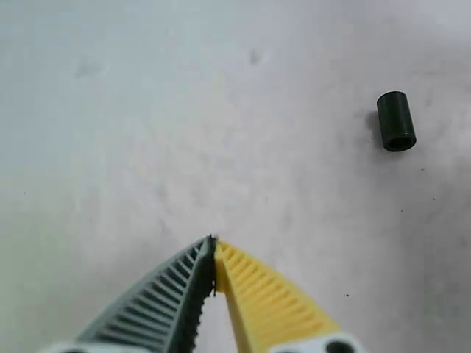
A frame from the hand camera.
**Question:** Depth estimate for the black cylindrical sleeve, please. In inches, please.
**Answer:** 7.8

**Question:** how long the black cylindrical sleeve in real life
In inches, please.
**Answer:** 1.5

